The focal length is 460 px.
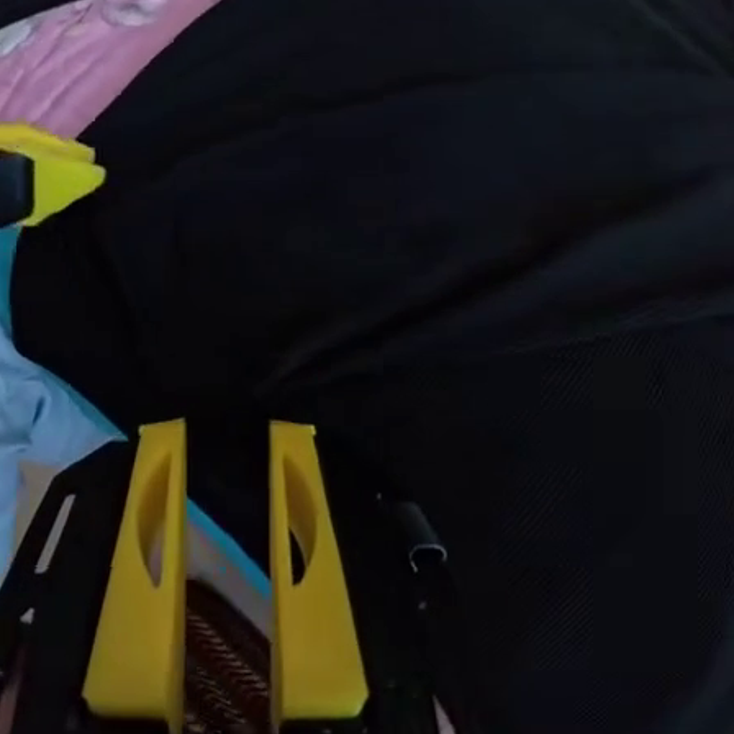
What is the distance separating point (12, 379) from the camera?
26.0 cm

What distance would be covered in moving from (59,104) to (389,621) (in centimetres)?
34.5

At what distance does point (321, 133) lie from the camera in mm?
191

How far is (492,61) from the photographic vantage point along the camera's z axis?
0.202 m

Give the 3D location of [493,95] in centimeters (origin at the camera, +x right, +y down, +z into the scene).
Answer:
(6.5, -12.2, 19.5)

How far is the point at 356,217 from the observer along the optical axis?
0.182 m

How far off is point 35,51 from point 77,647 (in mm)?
415

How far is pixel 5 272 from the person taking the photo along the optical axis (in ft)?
0.822

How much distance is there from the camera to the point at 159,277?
0.637 feet

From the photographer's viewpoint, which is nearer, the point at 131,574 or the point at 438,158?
the point at 131,574

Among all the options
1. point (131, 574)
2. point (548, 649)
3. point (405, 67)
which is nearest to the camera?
point (131, 574)

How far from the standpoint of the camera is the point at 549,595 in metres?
0.166

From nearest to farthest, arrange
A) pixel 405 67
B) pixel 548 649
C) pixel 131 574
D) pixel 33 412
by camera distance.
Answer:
1. pixel 131 574
2. pixel 548 649
3. pixel 405 67
4. pixel 33 412

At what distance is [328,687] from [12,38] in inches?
19.14

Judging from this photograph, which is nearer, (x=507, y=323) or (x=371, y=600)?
(x=371, y=600)

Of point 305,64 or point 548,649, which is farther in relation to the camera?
point 305,64

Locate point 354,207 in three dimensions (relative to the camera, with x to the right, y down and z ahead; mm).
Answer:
(-3, -64, 183)

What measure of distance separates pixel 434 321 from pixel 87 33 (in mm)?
330

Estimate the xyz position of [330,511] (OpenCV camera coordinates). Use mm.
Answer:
(-7, 29, 89)

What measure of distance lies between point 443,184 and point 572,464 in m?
0.117

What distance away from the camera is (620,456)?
6.43 inches

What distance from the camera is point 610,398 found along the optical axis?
0.167 m

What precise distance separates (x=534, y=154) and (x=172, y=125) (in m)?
0.168
